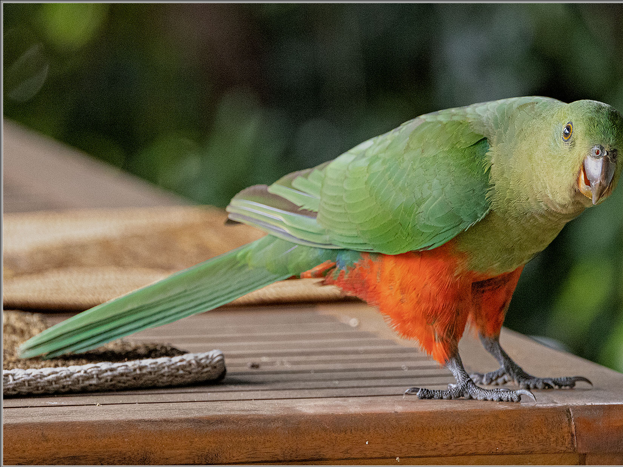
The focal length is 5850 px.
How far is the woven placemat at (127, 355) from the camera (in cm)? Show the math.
Opposite edges: (2, 353), (223, 353)
Real size ≈ 11.6 cm
Size in pixels = 223 - 2 = 221 px
Depth = focal length × real size / size in pixels = 5850 × 11.6 / 221 = 307.1 cm
